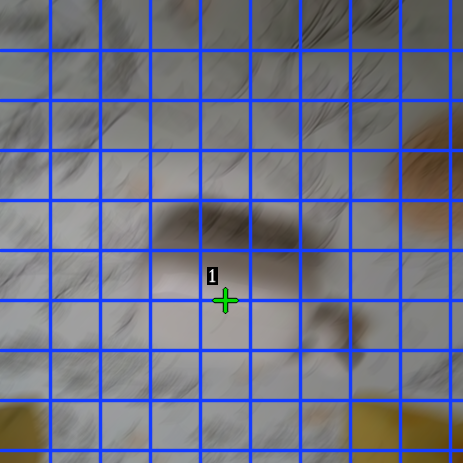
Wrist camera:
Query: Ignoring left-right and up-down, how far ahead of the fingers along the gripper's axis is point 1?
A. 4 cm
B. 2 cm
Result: A. 4 cm
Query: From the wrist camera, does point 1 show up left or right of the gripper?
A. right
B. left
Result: A. right
